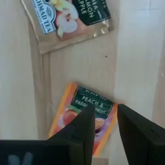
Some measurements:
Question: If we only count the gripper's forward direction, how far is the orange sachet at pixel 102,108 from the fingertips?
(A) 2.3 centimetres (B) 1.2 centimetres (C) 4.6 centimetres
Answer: C

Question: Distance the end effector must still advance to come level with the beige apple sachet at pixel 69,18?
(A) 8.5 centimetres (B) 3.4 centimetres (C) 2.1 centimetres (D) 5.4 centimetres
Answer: D

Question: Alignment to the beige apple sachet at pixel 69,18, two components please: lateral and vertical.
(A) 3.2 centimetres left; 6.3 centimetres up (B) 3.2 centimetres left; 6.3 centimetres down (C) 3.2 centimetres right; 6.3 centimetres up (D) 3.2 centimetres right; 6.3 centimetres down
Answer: A

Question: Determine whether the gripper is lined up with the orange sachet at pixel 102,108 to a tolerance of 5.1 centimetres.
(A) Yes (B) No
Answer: A

